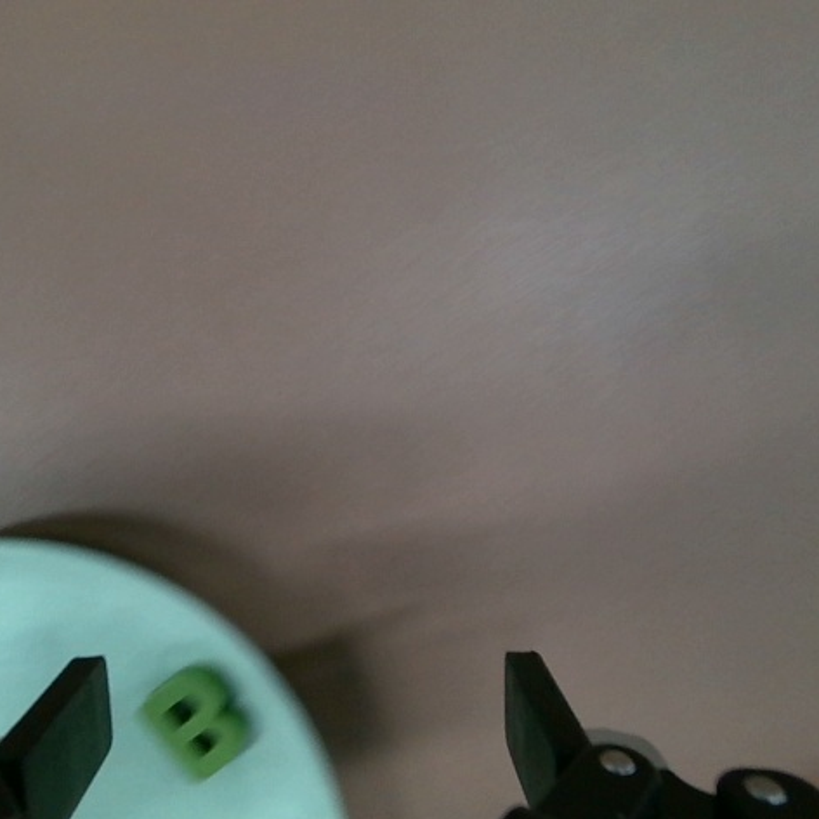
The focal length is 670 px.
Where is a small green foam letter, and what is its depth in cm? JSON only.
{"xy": [193, 712], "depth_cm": 20.6}
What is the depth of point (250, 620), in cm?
21.5
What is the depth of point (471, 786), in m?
0.217
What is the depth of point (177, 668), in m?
0.211
